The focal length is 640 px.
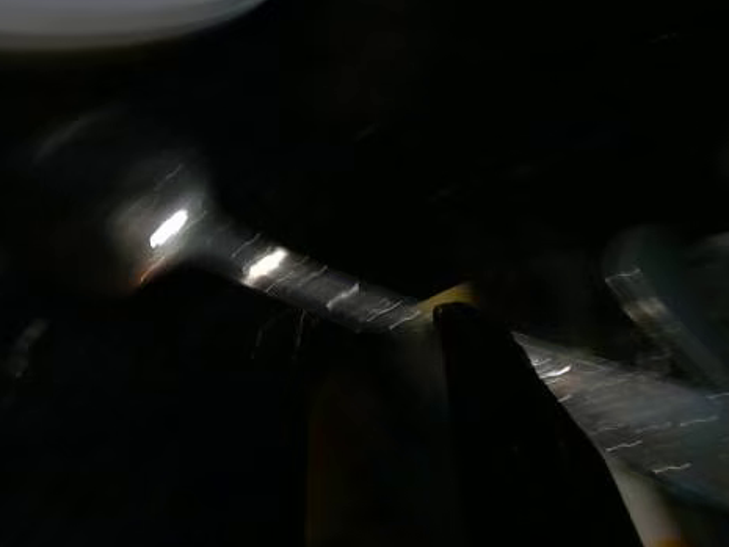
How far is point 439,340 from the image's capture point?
0.097m

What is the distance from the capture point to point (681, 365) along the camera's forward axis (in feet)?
0.460

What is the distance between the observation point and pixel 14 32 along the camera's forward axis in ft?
0.560

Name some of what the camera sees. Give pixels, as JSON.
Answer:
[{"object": "spoon", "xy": [140, 223]}]

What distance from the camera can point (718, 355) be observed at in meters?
0.140

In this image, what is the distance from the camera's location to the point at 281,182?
15.9 cm

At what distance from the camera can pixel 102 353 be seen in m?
0.127

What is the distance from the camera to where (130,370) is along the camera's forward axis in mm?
125
